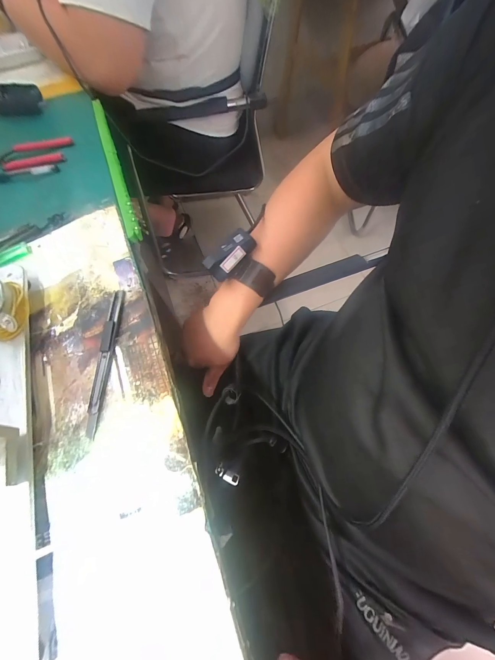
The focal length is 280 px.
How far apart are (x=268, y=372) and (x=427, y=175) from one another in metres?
0.308

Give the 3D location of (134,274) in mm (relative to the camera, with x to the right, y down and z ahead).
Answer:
(-125, -61, 310)

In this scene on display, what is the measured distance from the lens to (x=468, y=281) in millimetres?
192

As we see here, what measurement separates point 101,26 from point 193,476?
0.666 metres

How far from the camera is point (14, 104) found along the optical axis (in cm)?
47.4

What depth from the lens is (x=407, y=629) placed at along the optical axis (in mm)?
289

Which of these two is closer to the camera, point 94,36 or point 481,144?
point 481,144

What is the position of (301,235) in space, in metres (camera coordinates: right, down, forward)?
(0.075, -0.131, 0.389)

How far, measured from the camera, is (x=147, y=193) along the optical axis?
865 millimetres

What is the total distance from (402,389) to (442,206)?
0.142m

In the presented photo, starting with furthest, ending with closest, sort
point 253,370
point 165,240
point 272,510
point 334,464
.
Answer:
1. point 165,240
2. point 253,370
3. point 272,510
4. point 334,464

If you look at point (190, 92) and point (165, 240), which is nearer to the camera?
point (190, 92)

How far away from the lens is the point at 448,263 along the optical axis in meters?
0.204

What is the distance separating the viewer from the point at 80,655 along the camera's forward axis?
18.7cm

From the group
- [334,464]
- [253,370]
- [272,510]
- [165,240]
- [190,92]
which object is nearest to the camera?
[334,464]

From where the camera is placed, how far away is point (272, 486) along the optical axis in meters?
0.377

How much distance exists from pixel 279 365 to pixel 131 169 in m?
0.705

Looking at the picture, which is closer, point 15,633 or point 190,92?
point 15,633

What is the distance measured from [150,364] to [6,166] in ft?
1.308

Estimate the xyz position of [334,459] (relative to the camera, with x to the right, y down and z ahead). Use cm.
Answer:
(9.1, 13.5, 29.1)

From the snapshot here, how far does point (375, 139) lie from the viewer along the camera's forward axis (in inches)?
10.66

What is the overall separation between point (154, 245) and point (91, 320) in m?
0.840

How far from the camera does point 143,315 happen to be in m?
0.291
